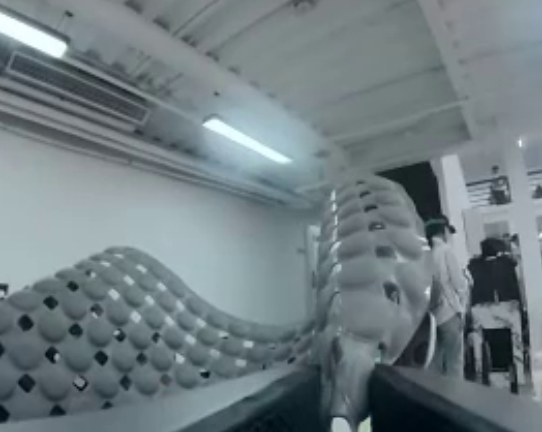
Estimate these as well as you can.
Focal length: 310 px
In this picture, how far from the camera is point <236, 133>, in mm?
2917 mm
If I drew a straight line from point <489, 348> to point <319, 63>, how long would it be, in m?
2.960 m
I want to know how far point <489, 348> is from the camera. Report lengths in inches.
87.9 in
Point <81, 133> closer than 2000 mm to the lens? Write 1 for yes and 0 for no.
0
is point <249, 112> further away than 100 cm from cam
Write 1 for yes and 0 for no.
1
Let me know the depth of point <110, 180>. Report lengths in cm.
331.9 cm
